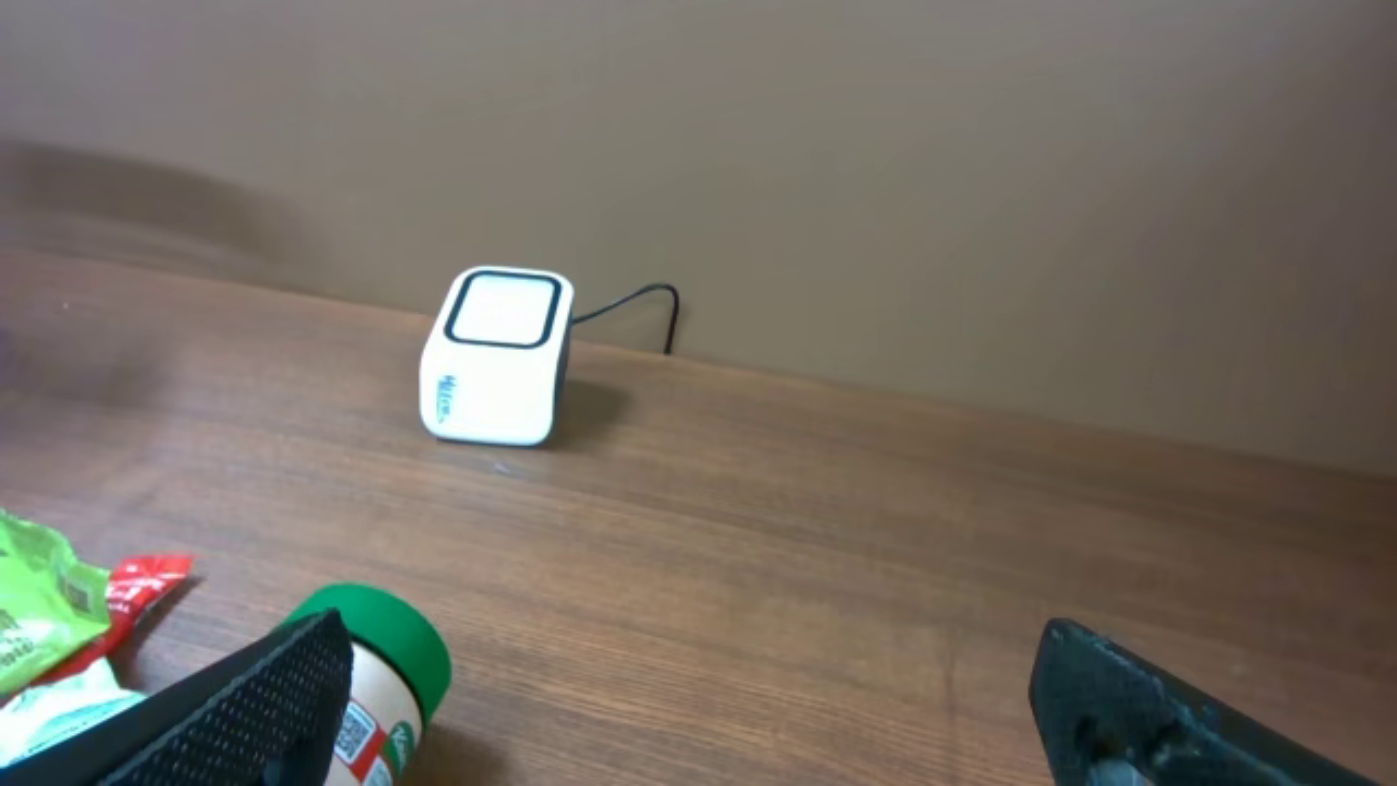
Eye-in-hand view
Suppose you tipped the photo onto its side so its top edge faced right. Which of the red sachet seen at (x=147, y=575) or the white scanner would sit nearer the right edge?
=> the white scanner
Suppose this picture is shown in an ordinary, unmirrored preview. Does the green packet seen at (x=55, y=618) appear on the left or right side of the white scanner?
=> left
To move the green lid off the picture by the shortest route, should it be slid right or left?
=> left
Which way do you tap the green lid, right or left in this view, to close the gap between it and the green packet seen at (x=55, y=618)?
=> left
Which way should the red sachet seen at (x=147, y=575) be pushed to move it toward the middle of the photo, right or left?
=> right
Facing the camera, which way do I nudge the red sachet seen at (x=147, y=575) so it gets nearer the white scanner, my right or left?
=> left
